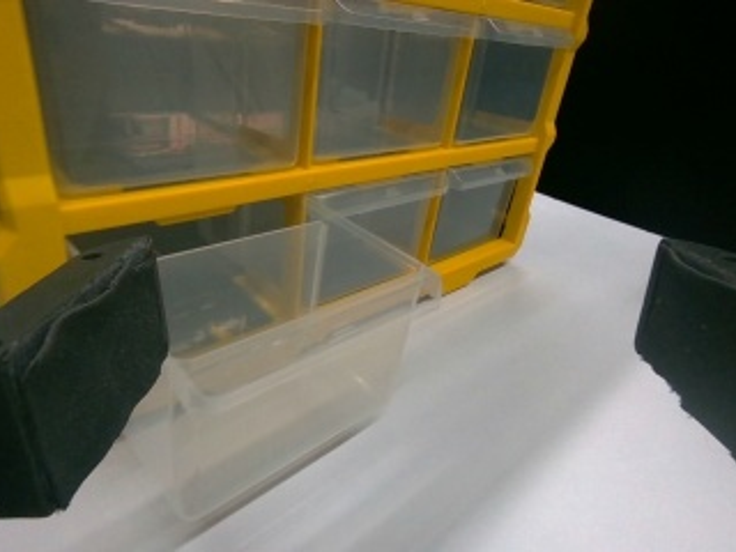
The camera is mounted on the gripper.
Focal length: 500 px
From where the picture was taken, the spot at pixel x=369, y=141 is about 0.295 m away.
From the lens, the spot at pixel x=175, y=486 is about 0.193 m away.
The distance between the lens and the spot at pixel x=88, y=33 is 0.175 m.
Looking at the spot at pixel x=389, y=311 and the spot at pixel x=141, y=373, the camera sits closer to the spot at pixel x=141, y=373.
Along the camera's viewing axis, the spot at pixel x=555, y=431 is 0.292 m out.
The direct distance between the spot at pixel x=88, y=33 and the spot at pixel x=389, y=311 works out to 0.149 m.
